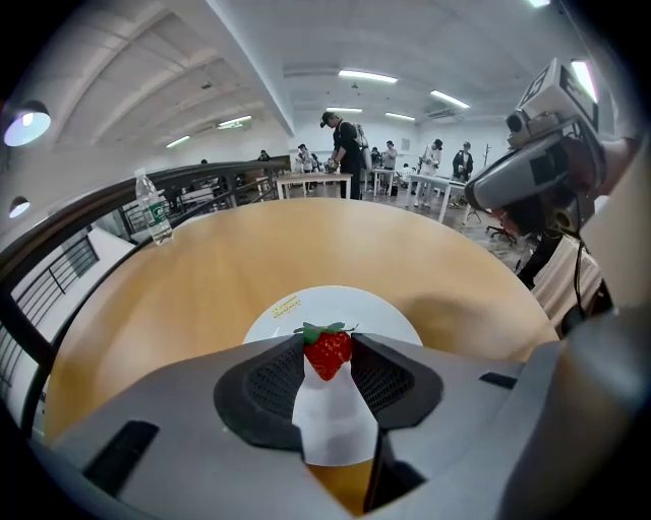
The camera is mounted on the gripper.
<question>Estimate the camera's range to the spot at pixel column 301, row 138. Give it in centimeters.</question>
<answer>460.4 cm.</answer>
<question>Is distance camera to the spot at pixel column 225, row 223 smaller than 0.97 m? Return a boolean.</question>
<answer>True</answer>
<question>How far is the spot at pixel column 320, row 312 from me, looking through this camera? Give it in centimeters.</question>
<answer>15.2 cm.</answer>
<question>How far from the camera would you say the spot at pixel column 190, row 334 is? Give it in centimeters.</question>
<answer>12.9 cm.</answer>
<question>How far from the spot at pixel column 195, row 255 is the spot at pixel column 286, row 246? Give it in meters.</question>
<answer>0.204 m.</answer>
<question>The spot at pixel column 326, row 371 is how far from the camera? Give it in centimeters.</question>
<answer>9.4 cm.</answer>
